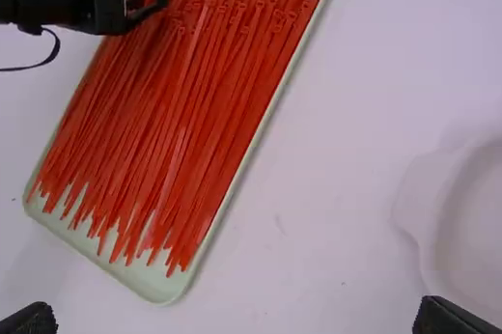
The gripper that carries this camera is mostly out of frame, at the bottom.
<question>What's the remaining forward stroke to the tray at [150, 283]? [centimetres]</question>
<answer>around 21.6 cm</answer>
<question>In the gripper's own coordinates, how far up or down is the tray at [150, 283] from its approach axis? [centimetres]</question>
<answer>down by 17.6 cm</answer>
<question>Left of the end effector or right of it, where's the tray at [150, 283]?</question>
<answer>left</answer>
